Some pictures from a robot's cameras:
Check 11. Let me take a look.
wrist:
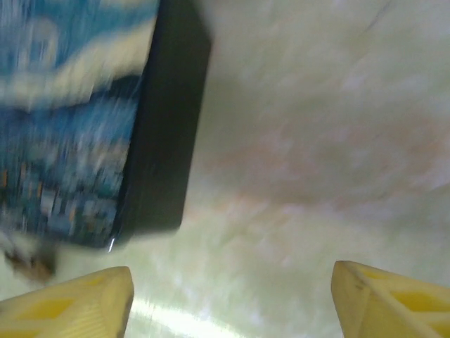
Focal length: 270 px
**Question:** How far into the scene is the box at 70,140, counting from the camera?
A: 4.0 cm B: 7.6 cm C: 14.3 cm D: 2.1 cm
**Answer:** C

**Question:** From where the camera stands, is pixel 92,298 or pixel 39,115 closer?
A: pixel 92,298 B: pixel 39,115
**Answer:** A

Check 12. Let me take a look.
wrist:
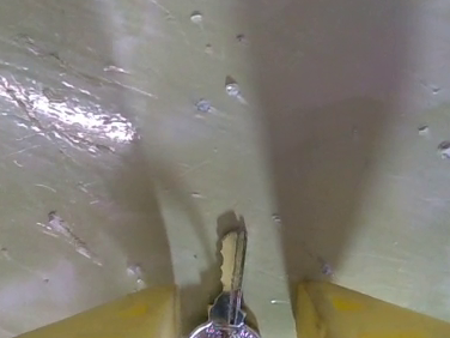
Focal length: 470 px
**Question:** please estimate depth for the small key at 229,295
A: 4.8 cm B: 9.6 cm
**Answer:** B

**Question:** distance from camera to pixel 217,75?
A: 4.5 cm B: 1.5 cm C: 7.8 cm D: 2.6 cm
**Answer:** C

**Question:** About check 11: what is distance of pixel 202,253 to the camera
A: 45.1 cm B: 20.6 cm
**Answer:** B

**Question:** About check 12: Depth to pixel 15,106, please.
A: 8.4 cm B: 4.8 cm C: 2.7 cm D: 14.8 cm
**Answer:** A

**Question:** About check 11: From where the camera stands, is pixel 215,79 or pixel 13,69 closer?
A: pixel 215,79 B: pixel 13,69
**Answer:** B

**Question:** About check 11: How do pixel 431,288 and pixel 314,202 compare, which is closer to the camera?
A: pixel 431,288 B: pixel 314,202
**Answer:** A

